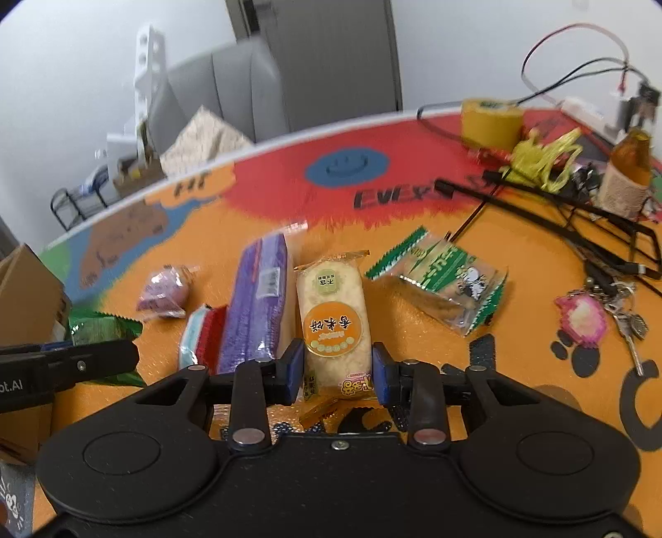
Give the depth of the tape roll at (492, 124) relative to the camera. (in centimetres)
Approximately 29.0 cm.
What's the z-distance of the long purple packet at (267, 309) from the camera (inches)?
Approximately 7.3 in.
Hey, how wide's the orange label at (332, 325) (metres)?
Approximately 0.027 m.
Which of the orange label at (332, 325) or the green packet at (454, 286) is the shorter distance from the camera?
The orange label.
